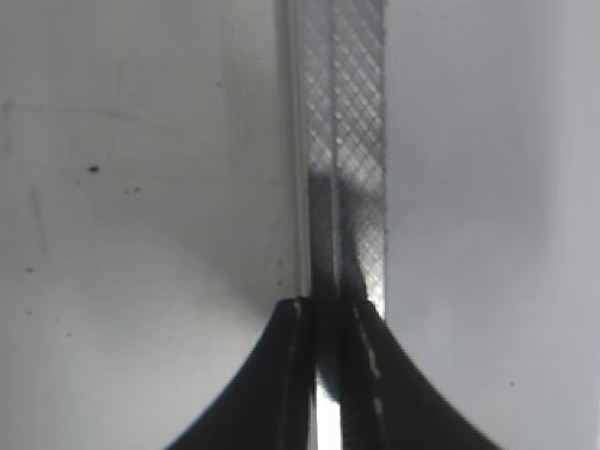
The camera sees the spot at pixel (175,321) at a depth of 12.9 centimeters.
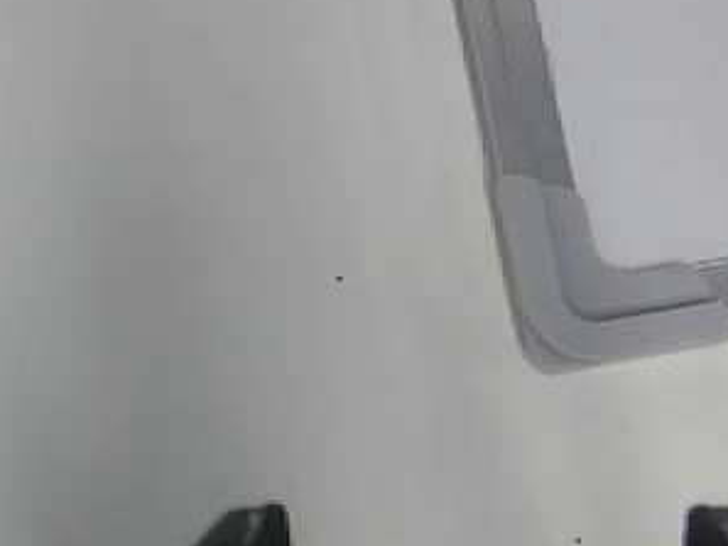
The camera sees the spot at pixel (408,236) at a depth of 31.0 centimeters.
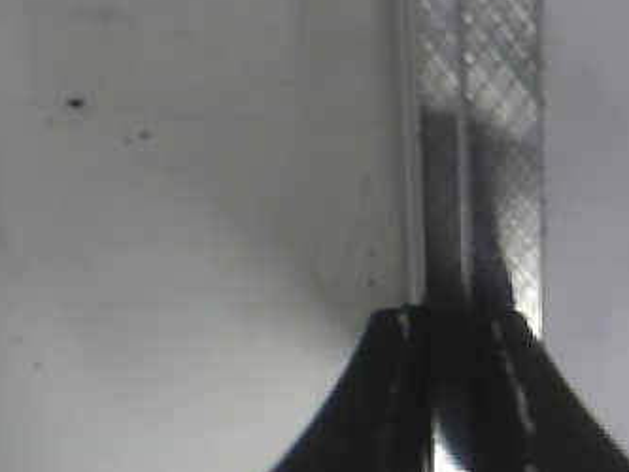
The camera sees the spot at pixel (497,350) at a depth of 10.3 centimeters.
